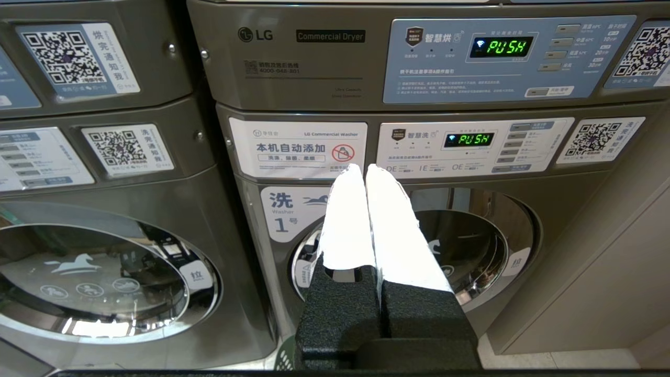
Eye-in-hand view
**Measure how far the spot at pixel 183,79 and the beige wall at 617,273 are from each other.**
101.9 cm

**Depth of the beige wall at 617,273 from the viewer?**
82.1 cm

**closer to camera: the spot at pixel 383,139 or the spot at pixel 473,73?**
the spot at pixel 473,73

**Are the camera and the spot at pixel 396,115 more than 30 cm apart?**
yep

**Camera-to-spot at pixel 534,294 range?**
91.5 cm

